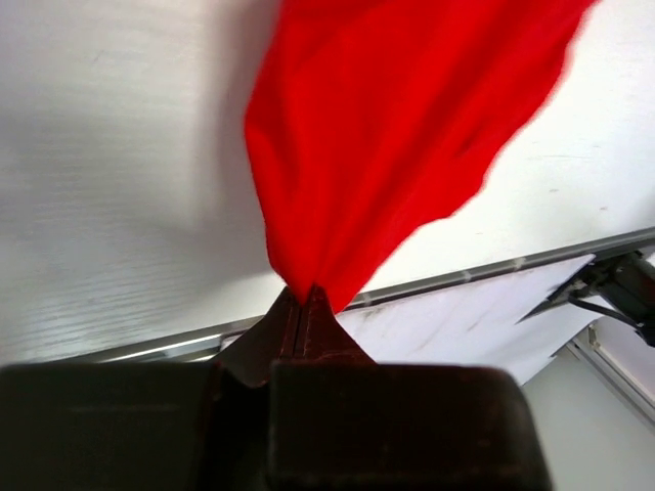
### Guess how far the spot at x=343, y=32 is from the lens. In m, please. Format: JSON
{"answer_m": 0.116}

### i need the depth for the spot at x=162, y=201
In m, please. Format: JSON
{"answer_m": 0.129}

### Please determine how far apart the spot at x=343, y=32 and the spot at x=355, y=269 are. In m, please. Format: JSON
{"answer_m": 0.087}

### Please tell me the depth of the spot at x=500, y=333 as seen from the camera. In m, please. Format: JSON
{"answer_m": 0.472}

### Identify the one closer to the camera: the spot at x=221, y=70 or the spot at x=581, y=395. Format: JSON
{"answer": "spot at x=221, y=70"}

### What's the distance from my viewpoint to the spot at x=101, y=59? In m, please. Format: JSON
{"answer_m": 0.094}

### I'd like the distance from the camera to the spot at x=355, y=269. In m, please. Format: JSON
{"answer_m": 0.165}

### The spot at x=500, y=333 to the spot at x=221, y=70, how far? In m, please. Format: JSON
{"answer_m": 0.460}

